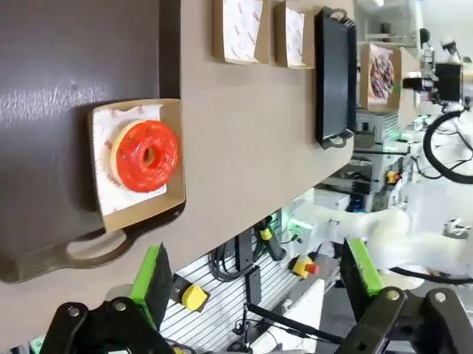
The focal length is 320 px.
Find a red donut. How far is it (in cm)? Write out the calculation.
Pixel: (145, 146)
Opposite edges: (144, 120), (144, 191)
Size in pixels = 191 − 120 = 71 px
Actual size ≈ 8.8 cm
Depth = focal length × actual size / size in pixels = 320 × 8.8 / 71 = 39.7 cm
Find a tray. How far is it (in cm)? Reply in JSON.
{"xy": [337, 48], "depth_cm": 91.4}
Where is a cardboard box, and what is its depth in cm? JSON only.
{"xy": [151, 207], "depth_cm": 40.6}
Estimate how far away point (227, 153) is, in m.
0.558
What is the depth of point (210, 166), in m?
0.528
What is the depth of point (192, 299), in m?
0.683
